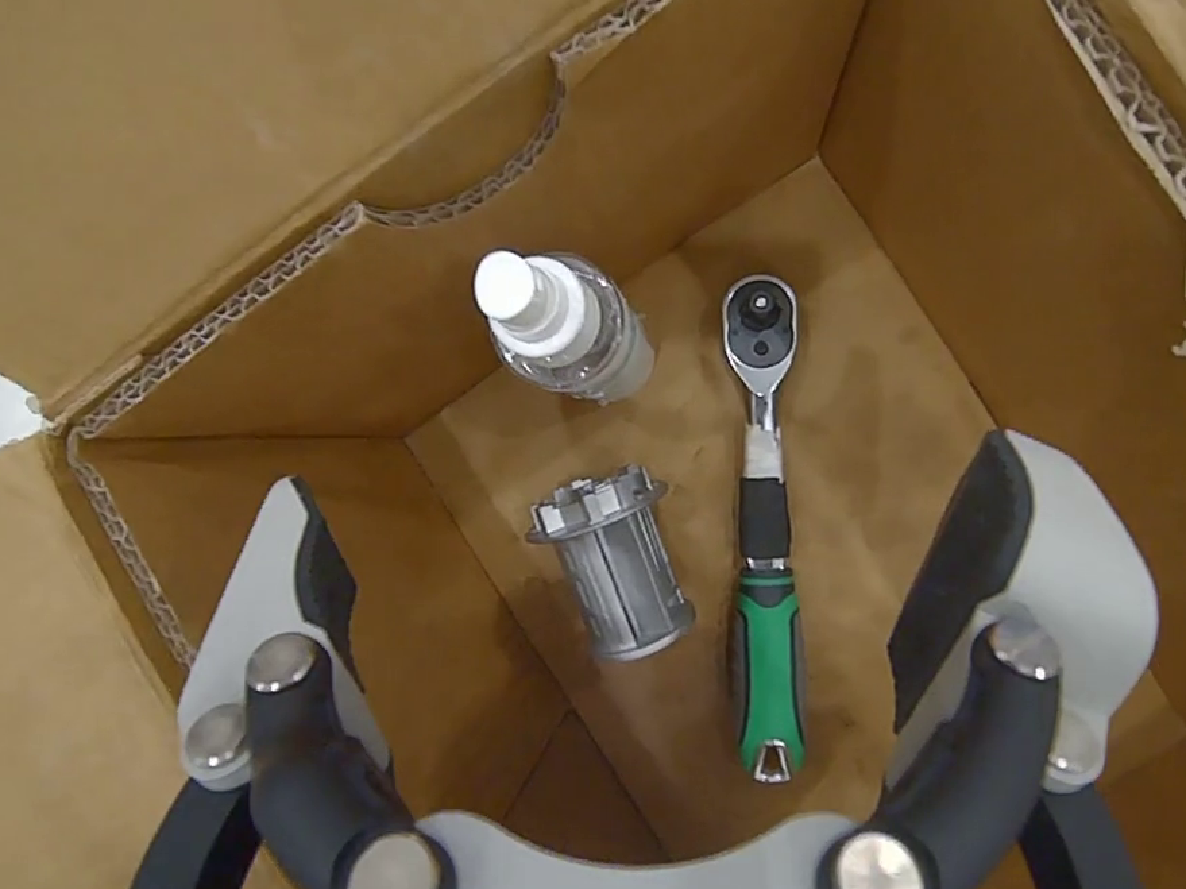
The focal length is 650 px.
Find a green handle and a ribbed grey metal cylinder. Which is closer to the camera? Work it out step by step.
Green handle: at (760, 537), depth ≈ 26.2 cm
Ribbed grey metal cylinder: at (618, 578), depth ≈ 23.5 cm
Depths: 23.5 < 26.2
Answer: ribbed grey metal cylinder
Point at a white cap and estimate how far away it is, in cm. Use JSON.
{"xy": [561, 332], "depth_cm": 16.8}
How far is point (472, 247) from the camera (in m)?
0.176
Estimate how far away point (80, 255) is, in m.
0.122
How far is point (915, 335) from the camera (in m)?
0.274
